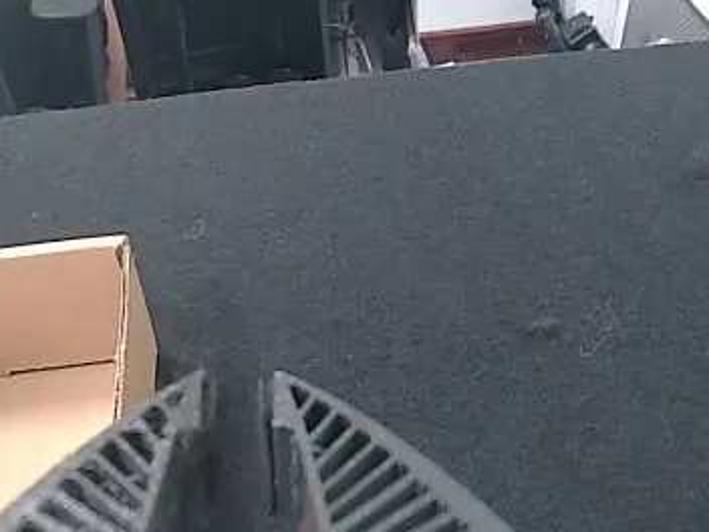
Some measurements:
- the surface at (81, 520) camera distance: 4.0 inches.
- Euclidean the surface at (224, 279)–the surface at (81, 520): 8.4 inches.
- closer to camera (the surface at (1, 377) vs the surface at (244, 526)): The surface at (244, 526).
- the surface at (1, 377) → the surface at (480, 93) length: 8.2 inches.
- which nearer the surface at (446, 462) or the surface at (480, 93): The surface at (446, 462).
